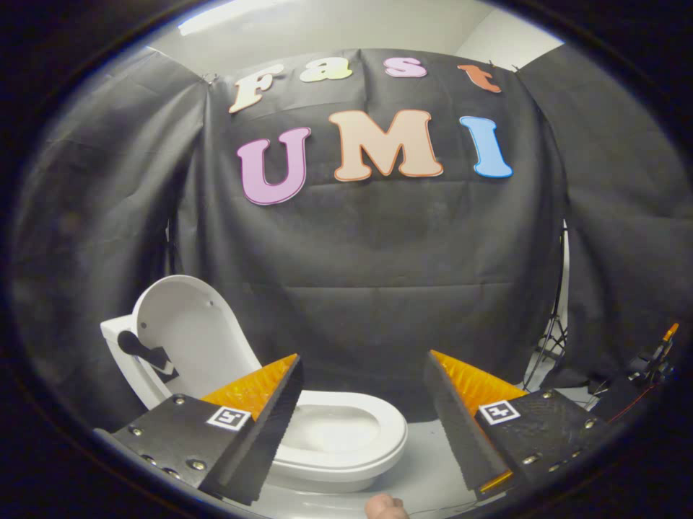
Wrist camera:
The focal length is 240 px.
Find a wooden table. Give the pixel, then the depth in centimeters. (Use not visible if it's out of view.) not visible
Can you see the black cloth wall? Yes
